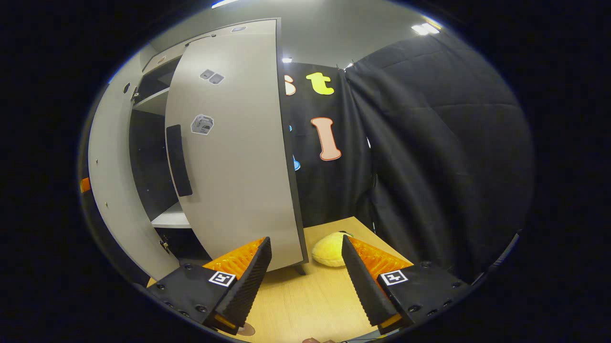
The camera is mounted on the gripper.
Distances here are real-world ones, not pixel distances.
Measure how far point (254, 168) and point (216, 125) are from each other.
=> about 13.3 centimetres
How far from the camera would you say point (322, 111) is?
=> about 92.9 centimetres
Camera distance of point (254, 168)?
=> about 30.9 centimetres
